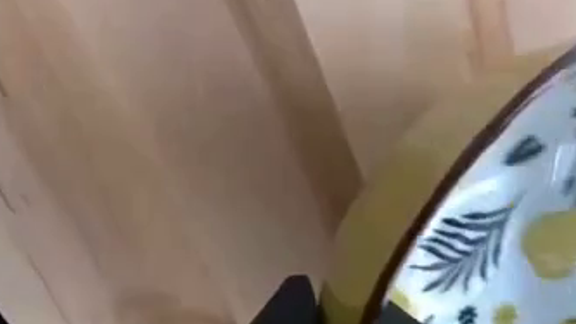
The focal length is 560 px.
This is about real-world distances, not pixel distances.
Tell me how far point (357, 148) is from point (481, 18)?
38mm

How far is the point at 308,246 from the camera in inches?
5.25

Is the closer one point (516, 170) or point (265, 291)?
point (516, 170)

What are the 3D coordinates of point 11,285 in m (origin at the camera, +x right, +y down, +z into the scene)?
(-0.064, 0.028, 0.125)

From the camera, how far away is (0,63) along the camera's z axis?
0.110 meters

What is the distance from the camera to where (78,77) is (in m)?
0.113

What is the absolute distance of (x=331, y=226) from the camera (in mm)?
132

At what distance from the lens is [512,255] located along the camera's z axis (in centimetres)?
11.1

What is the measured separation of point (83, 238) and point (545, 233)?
0.320 feet

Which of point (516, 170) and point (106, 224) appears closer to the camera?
point (516, 170)

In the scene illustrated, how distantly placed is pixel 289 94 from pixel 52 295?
0.072 meters

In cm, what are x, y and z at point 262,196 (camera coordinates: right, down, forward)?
(-0.6, 0.8, 12.7)

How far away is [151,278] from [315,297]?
0.054 metres

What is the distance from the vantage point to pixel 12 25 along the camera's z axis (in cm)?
10.8

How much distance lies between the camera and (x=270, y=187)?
0.127 meters

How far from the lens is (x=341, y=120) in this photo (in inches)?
4.90

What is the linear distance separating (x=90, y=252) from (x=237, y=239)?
0.111 feet

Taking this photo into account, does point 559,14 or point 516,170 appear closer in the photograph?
point 516,170

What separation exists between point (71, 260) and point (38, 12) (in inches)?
2.13

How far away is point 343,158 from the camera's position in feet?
0.418

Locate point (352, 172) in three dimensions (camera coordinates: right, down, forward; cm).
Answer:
(1.5, 0.3, 12.9)
